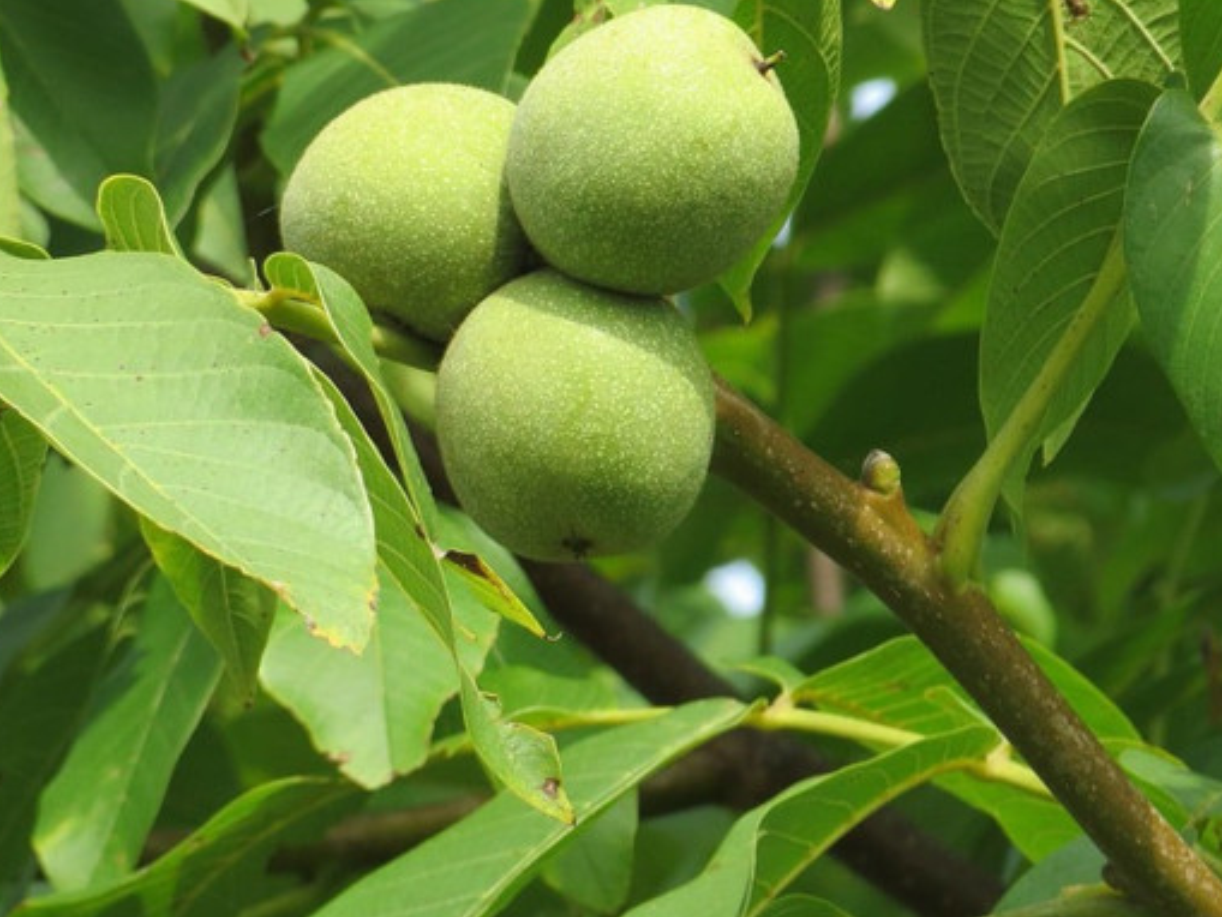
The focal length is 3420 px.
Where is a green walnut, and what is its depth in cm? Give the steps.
Location: (651, 152)
Edge pixels: (541, 250), (764, 58)
Size in pixels = √((764 - 541)² + (250 - 58)²) = 294 px
Actual size ≈ 4.6 cm
Distance from the camera = focal length · actual size / size in pixels = 3420 · 4.6 / 294 = 53.5 cm
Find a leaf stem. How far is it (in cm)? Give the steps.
Location: (1021, 430)
Edge pixels: (942, 567), (1119, 231)
Size in pixels = √((1119 - 942)² + (567 - 231)²) = 380 px
Actual size ≈ 6.1 cm
Distance from the camera = focal length · actual size / size in pixels = 3420 · 6.1 / 380 = 54.9 cm
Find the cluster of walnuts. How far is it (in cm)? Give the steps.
Location: (560, 260)
Edge pixels: (517, 553), (603, 25)
Size in pixels = √((603 - 517)² + (553 - 25)²) = 535 px
Actual size ≈ 8.3 cm
Distance from the camera = focal length · actual size / size in pixels = 3420 · 8.3 / 535 = 53.1 cm
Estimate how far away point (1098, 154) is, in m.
0.57
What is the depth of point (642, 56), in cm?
53.3
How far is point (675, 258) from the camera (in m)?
0.54
